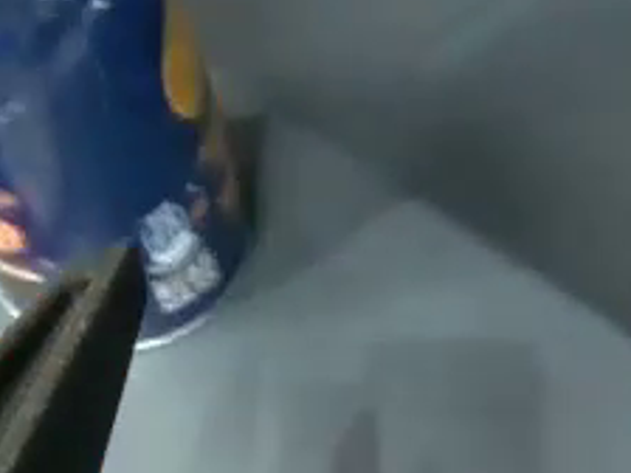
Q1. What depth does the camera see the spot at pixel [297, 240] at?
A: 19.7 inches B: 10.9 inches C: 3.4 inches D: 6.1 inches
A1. B

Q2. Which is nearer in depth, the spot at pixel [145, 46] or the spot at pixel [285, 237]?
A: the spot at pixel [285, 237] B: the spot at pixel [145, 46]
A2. B

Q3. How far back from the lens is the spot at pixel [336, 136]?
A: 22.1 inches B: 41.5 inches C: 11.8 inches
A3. C

